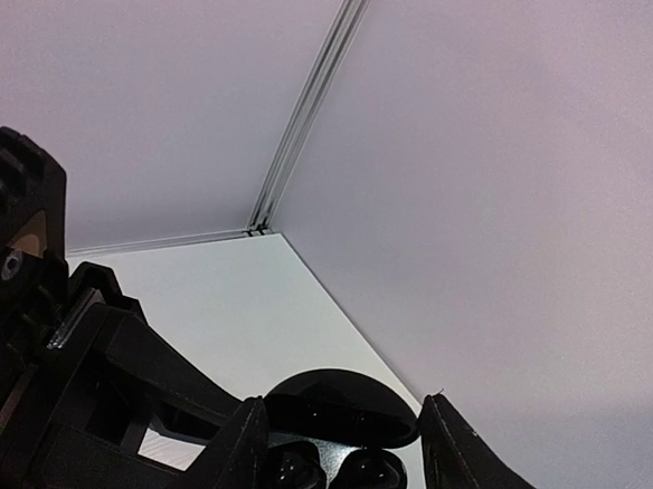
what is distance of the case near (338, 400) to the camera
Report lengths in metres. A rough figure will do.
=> 0.10 meters.
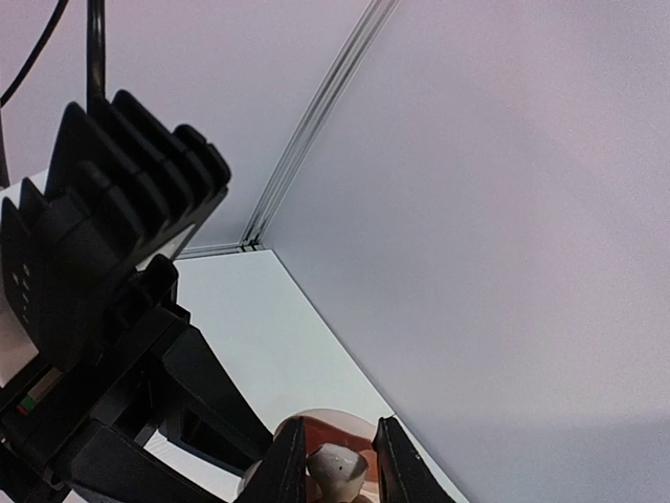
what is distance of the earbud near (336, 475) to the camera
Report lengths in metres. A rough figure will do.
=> 0.08 meters.
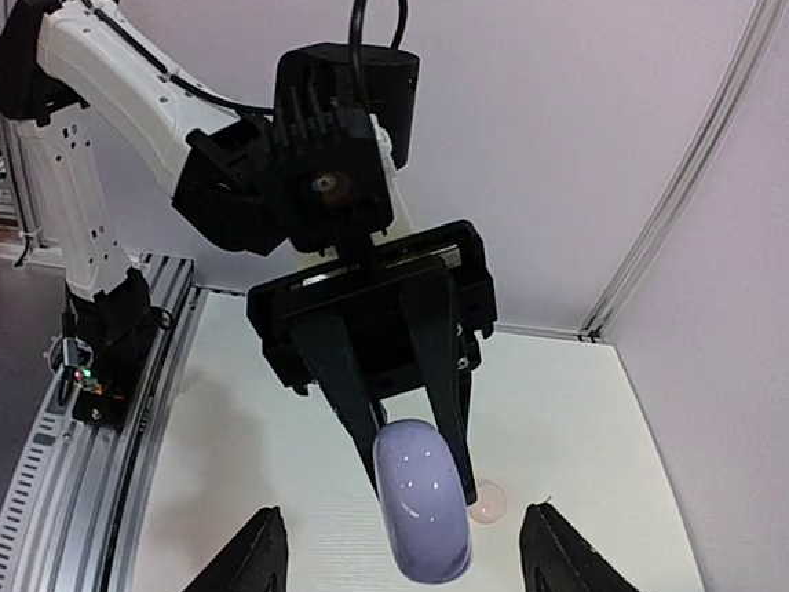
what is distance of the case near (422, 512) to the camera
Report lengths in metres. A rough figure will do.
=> 0.10 meters.
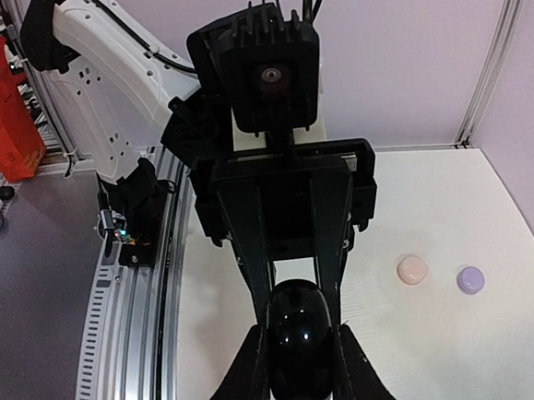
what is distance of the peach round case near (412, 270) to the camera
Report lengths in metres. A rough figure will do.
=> 0.48 meters.
